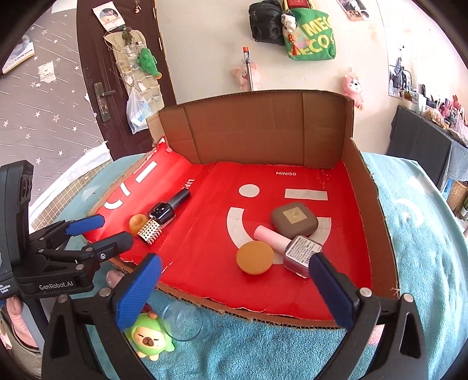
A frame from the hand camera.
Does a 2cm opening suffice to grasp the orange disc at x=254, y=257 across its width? Nope
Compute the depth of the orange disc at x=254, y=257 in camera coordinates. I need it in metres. Close to 0.172m.
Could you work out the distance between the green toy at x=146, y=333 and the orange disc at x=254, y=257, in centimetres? Straight line: 12.6cm.
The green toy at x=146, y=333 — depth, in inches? Estimated at 4.3in.
